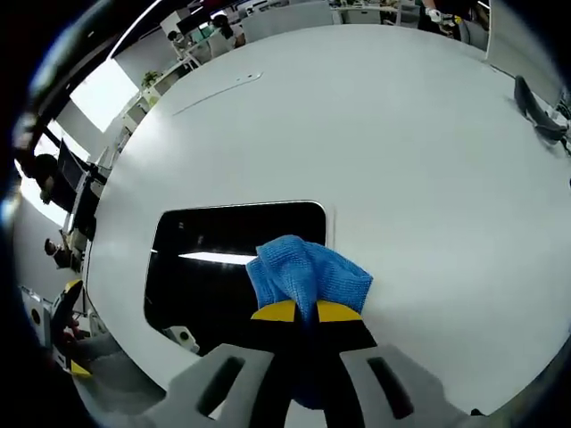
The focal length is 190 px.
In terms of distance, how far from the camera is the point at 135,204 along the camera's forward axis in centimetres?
27.1

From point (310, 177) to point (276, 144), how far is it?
0.069 meters

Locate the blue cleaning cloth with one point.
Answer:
[306, 271]

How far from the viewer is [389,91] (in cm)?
21.1

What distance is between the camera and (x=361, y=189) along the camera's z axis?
162mm

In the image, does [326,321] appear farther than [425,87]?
No

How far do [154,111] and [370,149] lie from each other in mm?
871

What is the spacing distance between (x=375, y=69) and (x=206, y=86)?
467mm

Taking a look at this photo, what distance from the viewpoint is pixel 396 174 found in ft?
0.521

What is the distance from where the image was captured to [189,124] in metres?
0.320

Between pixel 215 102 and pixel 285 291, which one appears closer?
pixel 285 291

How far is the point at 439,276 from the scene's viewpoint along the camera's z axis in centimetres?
11.5

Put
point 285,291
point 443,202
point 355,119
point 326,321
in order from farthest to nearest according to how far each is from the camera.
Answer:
point 355,119 → point 443,202 → point 285,291 → point 326,321

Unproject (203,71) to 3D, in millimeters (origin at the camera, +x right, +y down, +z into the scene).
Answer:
(-398, -629, 554)

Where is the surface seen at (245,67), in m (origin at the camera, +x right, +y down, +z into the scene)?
(-0.143, -0.426, 0.393)

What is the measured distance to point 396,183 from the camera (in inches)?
6.12

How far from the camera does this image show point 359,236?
0.147 metres

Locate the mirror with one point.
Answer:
(223, 259)

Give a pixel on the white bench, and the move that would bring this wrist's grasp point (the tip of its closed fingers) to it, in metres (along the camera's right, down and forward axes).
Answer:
(375, 143), offset (0.074, -0.135, 0.051)

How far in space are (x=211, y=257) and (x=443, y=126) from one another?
12.52 inches
